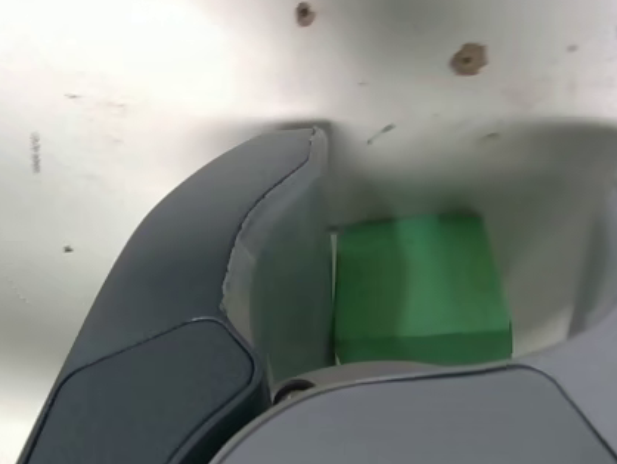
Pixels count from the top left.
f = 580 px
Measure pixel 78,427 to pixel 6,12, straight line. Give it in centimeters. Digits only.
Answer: 10.2
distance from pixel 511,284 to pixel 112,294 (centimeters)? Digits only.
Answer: 12.5
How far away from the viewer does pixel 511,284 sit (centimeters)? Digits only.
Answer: 17.1
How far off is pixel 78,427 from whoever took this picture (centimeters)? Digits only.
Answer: 6.7
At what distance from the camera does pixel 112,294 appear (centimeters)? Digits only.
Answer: 8.3
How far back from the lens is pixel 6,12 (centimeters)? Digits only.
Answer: 12.7
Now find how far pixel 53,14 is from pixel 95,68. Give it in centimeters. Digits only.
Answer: 1.5
